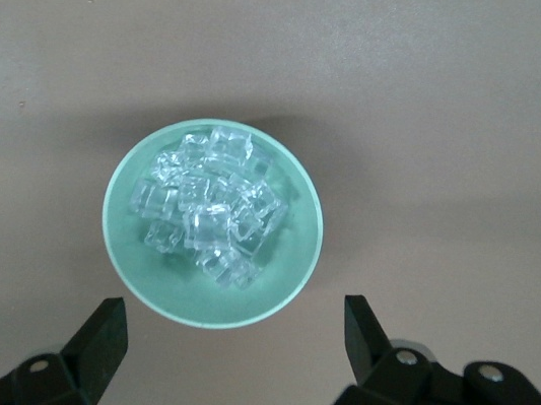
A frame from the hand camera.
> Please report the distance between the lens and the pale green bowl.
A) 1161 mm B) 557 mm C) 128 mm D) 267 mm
D
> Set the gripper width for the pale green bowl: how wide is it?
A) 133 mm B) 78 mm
A
